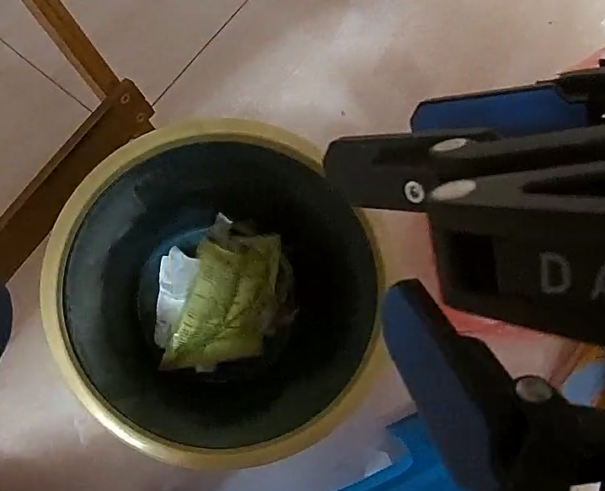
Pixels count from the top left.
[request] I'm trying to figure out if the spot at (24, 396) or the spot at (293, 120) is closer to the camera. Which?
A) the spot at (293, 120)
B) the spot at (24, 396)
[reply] B)
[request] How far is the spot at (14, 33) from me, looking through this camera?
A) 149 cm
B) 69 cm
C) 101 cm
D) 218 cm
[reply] B)
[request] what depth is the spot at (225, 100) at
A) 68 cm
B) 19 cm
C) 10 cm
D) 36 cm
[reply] A)
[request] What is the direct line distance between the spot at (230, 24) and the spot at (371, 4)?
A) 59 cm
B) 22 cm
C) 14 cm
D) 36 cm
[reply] B)
